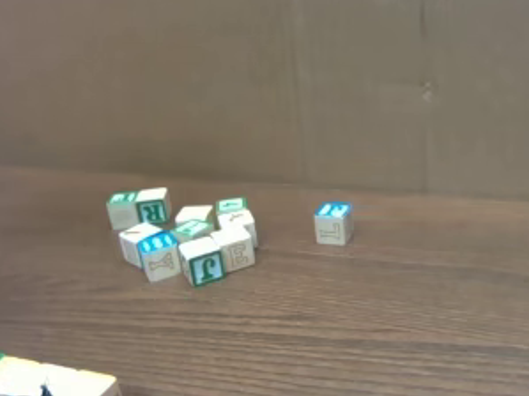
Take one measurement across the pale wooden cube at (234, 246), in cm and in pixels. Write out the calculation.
True size ≈ 4.0 cm
Edges: (226, 226), (243, 267)
Apparent size = √((243 − 226)² + (267 − 226)²) = 44 px
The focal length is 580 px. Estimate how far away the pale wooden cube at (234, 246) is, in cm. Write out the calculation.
Distance from the camera = focal length × true size / apparent size = 580 × 4.0 / 44 = 52.7 cm
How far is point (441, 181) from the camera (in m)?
0.64
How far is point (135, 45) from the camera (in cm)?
70.8
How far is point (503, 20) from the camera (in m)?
0.54
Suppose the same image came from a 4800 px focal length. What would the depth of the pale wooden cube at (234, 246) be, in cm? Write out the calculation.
Distance from the camera = focal length × true size / apparent size = 4800 × 4.0 / 44 = 436.4 cm
